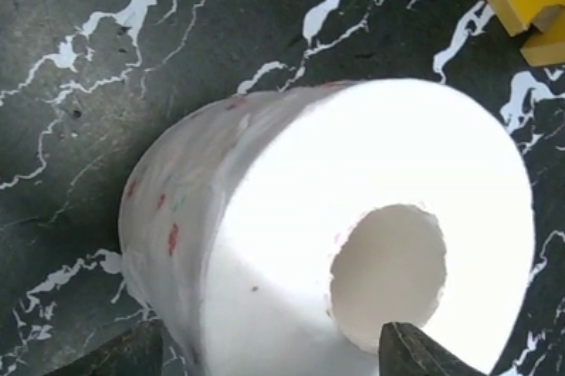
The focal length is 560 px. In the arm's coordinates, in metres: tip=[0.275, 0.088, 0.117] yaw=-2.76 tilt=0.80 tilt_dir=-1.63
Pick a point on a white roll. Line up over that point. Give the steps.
White roll: at (297, 220)
Spot straight below the gripper: (270, 331)
Offset right in the image ~ 0.001 m
Offset up in the image ~ 0.031 m
Image right, in the arm's axes = (cos(yaw), sin(yaw)) = (cos(-2.76), sin(-2.76)) = (-0.928, -0.372)
Image up, in the arm's axes = (-sin(yaw), cos(yaw)) = (0.372, -0.928)
Move = offset right * image right + offset up * image up = 0.001 * (-0.928, -0.372) + 0.031 * (0.372, -0.928) = (0.011, -0.029) m
Goal = tip + move = (0.275, 0.088) + (0.011, -0.029) = (0.286, 0.059) m
Distance to move = sqrt(0.011**2 + (-0.029)**2) = 0.031 m
Lined up to begin with (within 0.02 m)? 0.031 >= 0.02, so no
